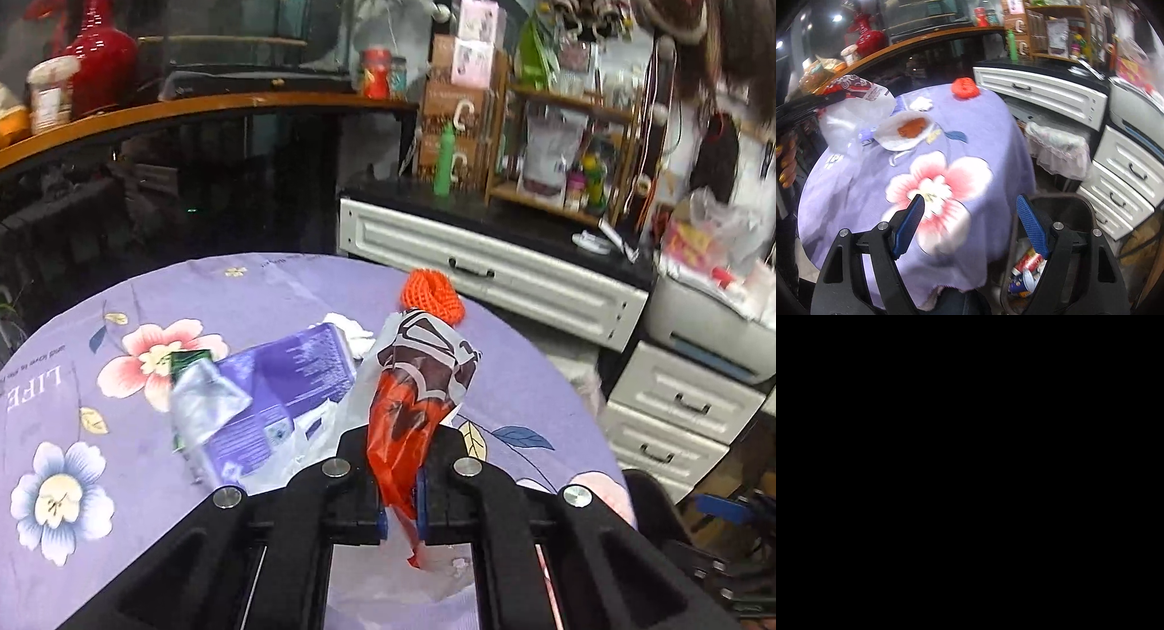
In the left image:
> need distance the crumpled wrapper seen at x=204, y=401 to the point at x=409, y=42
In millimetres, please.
1262 millimetres
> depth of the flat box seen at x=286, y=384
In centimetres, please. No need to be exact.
26 centimetres
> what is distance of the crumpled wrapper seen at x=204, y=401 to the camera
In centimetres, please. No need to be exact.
20 centimetres
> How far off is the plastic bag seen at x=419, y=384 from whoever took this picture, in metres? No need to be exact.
0.10 metres
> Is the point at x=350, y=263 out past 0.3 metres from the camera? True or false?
true
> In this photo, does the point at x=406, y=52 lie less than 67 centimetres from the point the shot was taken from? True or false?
false
